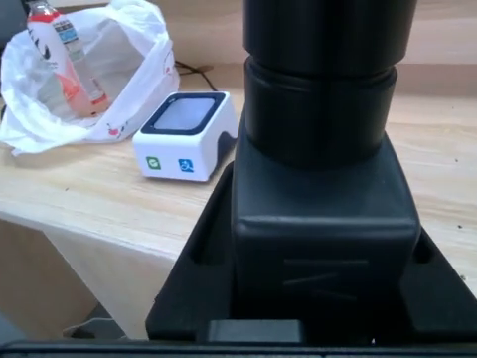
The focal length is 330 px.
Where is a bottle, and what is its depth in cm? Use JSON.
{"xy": [51, 29], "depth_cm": 51.1}
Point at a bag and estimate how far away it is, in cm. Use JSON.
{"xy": [44, 118], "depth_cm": 53.3}
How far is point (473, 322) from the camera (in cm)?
6.7
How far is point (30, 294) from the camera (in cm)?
115.6
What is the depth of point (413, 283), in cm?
7.5
